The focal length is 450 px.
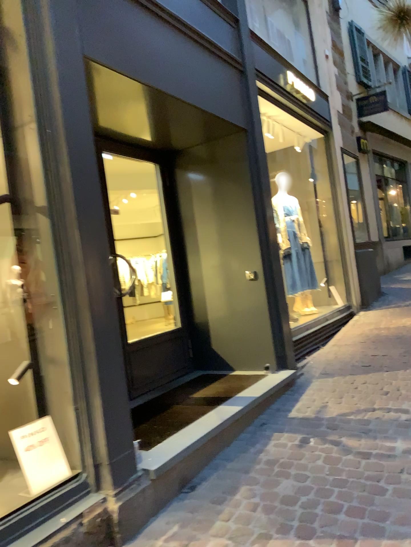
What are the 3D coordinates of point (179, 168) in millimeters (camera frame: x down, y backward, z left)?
(-978, -4484, 245)

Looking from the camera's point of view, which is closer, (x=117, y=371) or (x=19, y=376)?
(x=117, y=371)

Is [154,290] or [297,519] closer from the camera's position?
[297,519]

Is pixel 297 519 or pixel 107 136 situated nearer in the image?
pixel 297 519

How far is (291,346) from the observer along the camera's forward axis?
184 inches

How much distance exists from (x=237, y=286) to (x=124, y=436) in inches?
87.8

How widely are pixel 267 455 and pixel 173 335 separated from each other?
6.01ft

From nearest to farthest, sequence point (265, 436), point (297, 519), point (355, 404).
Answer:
1. point (297, 519)
2. point (265, 436)
3. point (355, 404)

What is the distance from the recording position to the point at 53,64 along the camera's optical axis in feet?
7.48

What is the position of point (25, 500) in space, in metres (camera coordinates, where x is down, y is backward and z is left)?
(1.05, -2.04, 0.80)

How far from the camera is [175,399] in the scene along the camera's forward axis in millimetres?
3629

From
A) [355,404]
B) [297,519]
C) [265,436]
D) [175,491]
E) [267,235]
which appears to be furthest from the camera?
[267,235]

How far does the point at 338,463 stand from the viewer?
2.53 metres

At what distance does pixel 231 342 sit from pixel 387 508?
2.38 meters

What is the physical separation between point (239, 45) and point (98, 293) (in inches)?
121

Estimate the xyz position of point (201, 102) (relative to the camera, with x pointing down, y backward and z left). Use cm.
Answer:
(-130, -356, 3)

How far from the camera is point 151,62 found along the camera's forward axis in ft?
9.91

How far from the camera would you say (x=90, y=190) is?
2291mm

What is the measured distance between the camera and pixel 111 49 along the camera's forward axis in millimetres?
2664

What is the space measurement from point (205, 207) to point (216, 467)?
2.49 meters

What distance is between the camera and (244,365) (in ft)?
14.2

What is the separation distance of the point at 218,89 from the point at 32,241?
2.25m

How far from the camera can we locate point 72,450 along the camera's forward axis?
226 centimetres
